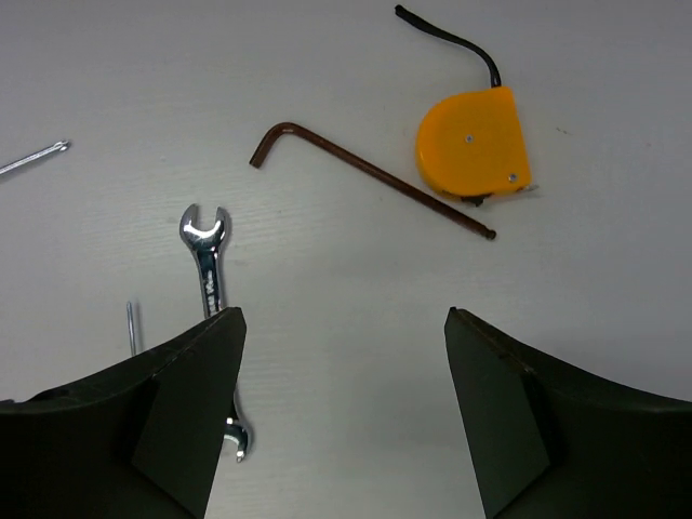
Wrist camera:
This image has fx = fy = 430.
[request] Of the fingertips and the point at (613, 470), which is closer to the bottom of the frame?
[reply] the point at (613, 470)
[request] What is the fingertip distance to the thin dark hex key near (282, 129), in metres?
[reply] 0.15
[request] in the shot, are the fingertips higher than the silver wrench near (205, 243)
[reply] no
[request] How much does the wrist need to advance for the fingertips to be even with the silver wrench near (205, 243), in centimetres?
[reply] 9
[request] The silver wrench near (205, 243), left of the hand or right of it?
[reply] left
